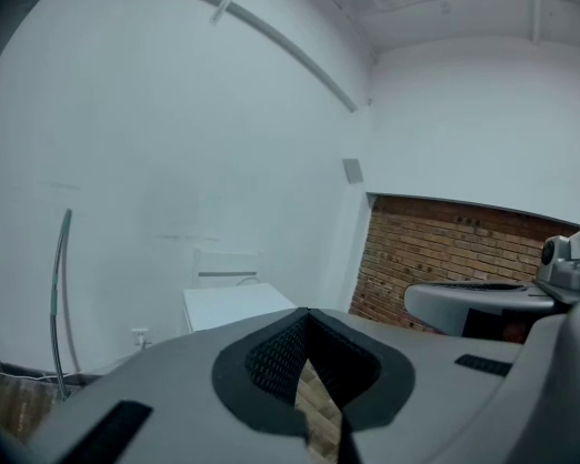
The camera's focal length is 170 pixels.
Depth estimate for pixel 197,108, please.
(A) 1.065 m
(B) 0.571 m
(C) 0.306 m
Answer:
B
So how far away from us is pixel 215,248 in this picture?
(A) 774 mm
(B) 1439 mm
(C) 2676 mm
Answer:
A
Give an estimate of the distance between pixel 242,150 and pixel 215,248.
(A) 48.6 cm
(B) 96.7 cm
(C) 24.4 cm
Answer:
A
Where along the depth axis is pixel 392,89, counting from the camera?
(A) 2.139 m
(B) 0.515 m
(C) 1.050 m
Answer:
C
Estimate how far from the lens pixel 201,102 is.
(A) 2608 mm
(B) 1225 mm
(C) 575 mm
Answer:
C
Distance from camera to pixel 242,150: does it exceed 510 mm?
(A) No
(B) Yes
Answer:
B
